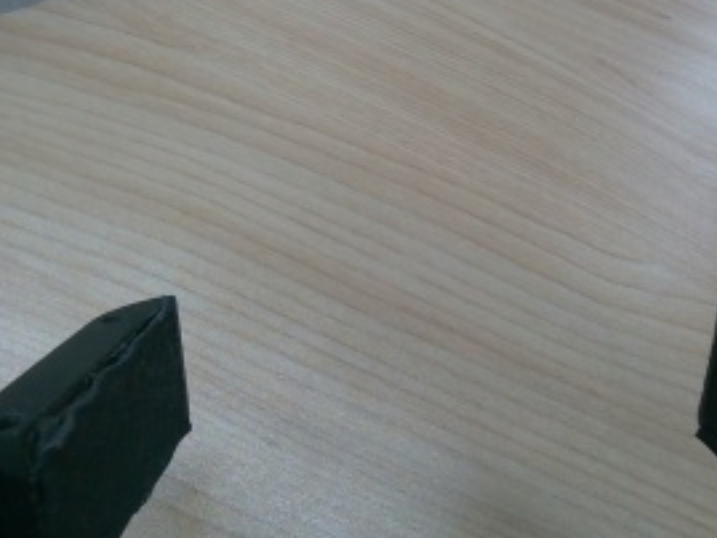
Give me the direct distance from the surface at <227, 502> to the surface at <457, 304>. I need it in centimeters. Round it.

Roughly 7 cm

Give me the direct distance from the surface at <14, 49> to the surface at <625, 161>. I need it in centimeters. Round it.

Roughly 20 cm

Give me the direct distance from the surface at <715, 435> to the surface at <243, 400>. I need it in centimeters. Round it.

Roughly 9 cm

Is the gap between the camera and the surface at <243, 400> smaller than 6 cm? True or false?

False

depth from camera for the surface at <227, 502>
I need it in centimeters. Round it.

Roughly 12 cm

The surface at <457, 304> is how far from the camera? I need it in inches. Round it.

Roughly 6 in

